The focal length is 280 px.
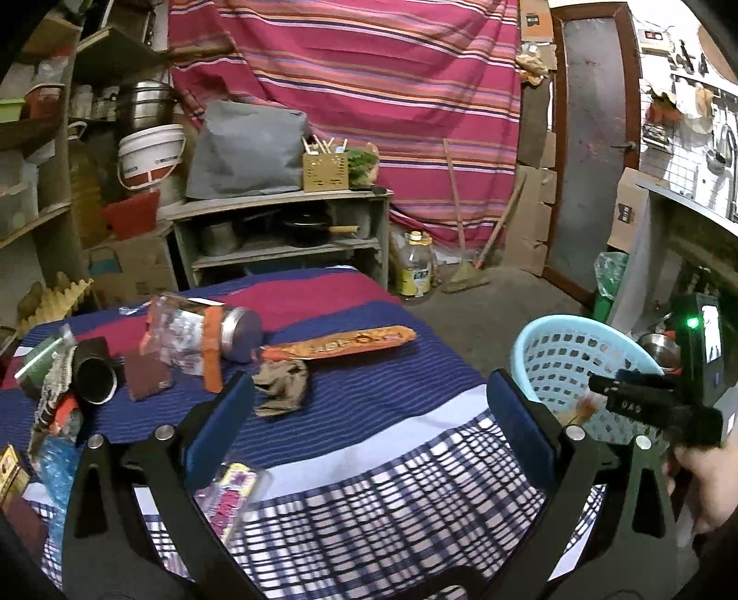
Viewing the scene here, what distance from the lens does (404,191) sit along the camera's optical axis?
136.6 centimetres

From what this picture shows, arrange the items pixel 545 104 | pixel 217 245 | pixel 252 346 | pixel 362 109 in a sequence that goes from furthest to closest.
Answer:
pixel 545 104, pixel 362 109, pixel 217 245, pixel 252 346

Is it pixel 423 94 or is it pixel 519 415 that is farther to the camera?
pixel 423 94

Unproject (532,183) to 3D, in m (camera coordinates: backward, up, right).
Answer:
(-1.493, 0.701, 1.031)

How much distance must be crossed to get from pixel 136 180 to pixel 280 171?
1.918 ft

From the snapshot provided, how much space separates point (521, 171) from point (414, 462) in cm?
183.5

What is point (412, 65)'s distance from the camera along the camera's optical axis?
103.3 centimetres

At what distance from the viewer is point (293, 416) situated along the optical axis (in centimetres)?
22.0

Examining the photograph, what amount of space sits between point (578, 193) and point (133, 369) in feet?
6.19

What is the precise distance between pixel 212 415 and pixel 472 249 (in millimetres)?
1679

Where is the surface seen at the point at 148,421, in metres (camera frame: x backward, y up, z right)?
(-0.189, -0.121, -0.209)

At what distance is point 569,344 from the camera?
13.13 inches

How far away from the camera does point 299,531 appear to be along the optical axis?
0.434ft

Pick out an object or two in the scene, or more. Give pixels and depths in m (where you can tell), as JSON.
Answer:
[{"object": "dark cup", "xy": [95, 376]}, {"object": "crumpled brown paper", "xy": [282, 386], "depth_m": 0.217}, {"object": "long orange wrapper", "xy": [342, 344], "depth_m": 0.264}, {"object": "jar", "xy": [203, 330], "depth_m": 0.239}, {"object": "oil bottle", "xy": [415, 268], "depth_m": 1.279}, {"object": "pink-printed wrapper", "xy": [231, 499], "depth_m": 0.141}]

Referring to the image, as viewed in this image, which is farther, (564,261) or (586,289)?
(564,261)

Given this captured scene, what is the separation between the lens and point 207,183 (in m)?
0.89

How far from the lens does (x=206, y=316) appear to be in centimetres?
24.5

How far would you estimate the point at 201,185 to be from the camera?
0.89 m
